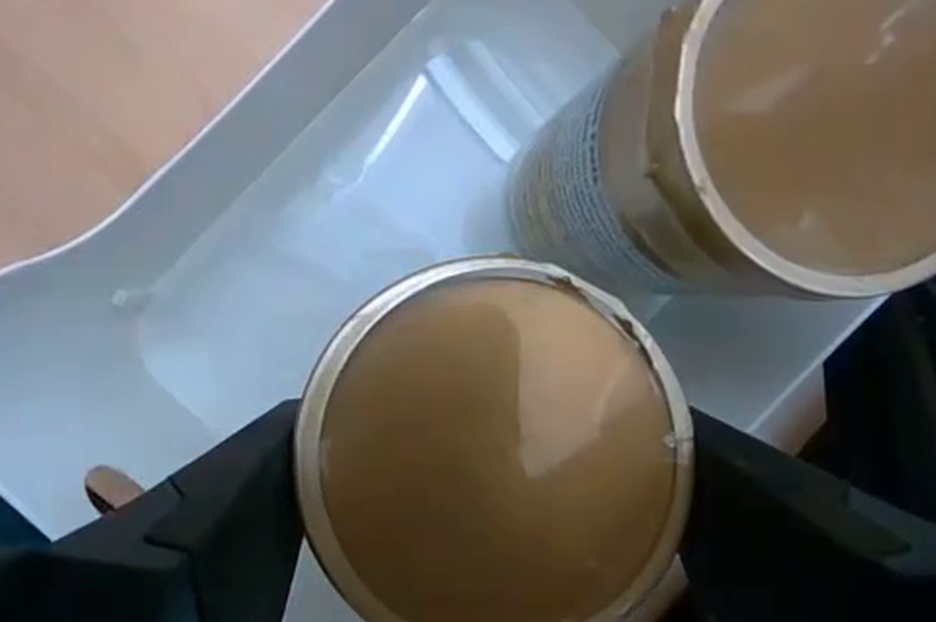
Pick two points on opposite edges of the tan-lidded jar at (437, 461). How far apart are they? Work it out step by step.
Real size ≈ 5.6 cm
Edges: (294, 461), (694, 461)
Size in the image = 694 − 294 = 400 px
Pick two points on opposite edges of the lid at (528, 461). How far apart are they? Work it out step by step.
Real size ≈ 5.6 cm
Edges: (294, 461), (694, 461)
Size in the image = 694 − 294 = 400 px
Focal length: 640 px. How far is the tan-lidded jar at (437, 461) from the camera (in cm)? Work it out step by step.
Depth = focal length × real size / size in the image = 640 × 5.6 / 400 = 9.0 cm
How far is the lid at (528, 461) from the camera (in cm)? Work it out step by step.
Depth = focal length × real size / size in the image = 640 × 5.6 / 400 = 9.0 cm
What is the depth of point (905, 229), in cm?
9.7
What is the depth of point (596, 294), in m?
0.094
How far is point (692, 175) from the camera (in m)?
0.091
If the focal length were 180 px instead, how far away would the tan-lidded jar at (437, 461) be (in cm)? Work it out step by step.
Depth = focal length × real size / size in the image = 180 × 5.6 / 400 = 2.5 cm
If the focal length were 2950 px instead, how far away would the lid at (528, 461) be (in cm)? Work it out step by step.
Depth = focal length × real size / size in the image = 2950 × 5.6 / 400 = 41.3 cm
